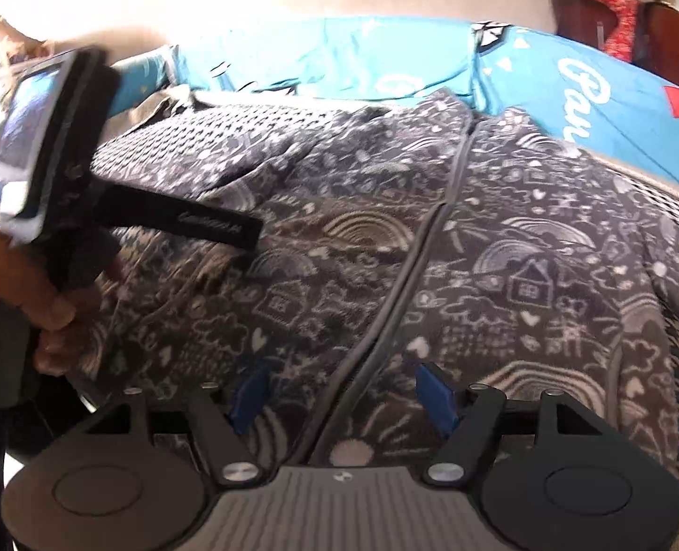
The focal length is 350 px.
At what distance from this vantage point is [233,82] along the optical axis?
2.055 ft

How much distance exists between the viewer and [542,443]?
0.059 meters

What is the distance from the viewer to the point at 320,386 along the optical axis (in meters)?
0.155

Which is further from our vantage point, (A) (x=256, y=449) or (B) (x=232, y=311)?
(B) (x=232, y=311)

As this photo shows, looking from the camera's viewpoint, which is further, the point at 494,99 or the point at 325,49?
the point at 325,49

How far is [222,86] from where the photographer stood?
64.0 cm

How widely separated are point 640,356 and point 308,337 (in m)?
0.197

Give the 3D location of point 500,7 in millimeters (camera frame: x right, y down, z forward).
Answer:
(641, -1088, 985)

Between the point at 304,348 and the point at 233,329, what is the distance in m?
0.043

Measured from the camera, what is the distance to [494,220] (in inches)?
10.39

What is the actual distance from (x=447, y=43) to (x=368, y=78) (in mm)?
144

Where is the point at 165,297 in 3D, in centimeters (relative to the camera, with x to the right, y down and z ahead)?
(-11.2, 1.3, 20.6)

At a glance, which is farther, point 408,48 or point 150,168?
point 408,48

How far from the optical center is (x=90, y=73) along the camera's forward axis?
8.8cm

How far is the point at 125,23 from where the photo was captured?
643 millimetres

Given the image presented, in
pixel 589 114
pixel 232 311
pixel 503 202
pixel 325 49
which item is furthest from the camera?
pixel 325 49

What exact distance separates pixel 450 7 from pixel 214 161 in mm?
1140

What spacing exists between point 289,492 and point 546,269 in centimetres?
21.3

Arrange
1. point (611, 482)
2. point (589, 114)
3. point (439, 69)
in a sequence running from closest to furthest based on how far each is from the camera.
point (611, 482), point (589, 114), point (439, 69)

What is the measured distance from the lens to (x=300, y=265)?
230 millimetres

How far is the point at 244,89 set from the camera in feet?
2.016

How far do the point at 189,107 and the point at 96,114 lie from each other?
0.618 metres

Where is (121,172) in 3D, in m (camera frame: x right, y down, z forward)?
(-0.302, -0.146, 0.404)
